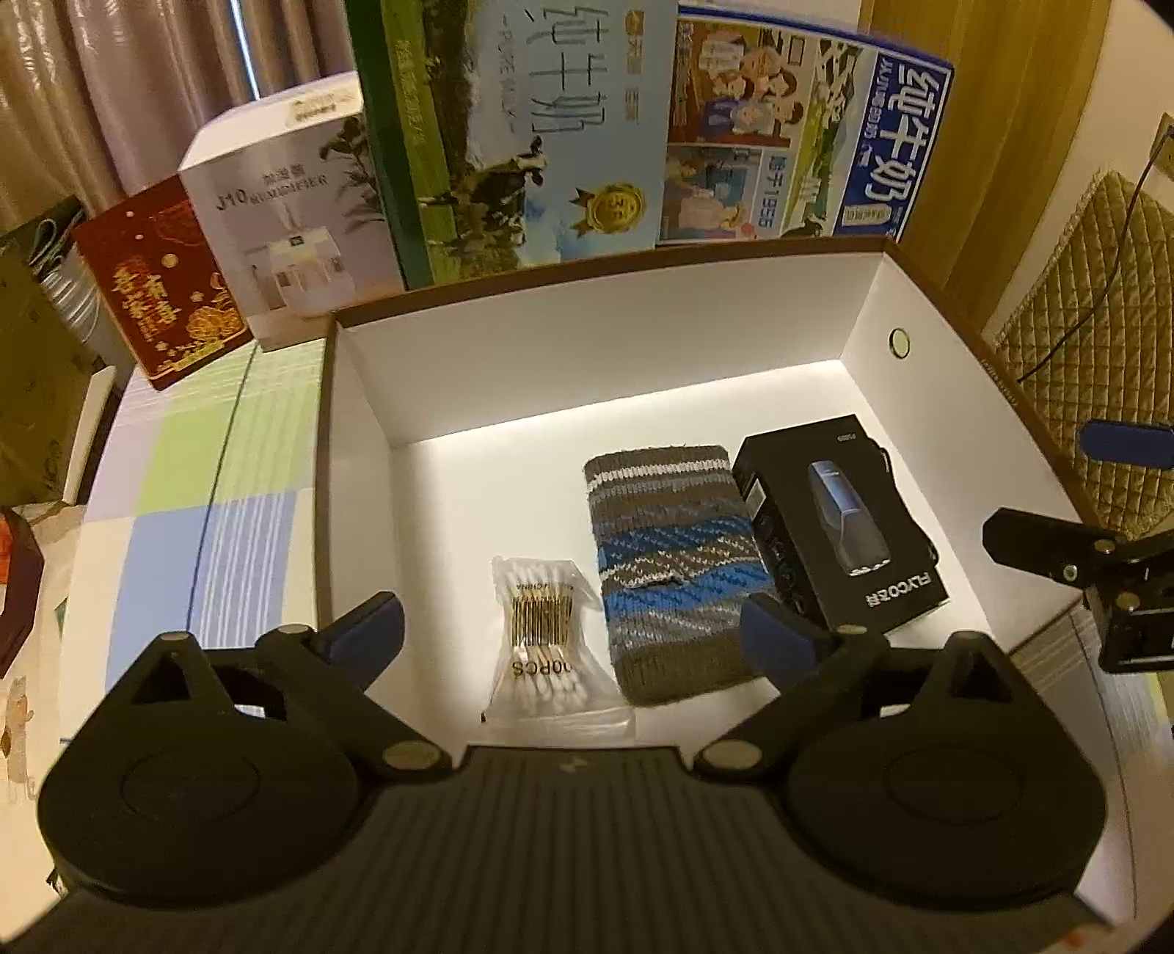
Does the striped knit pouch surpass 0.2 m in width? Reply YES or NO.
NO.

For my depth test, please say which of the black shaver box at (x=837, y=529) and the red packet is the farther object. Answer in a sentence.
The more distant is the red packet.

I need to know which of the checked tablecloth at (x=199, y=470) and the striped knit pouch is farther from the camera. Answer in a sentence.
It's the checked tablecloth.

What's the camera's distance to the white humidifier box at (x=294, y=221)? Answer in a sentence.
It's roughly 0.312 m from the lens.

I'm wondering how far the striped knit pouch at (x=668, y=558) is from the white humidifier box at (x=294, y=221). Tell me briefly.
Just about 0.323 m.

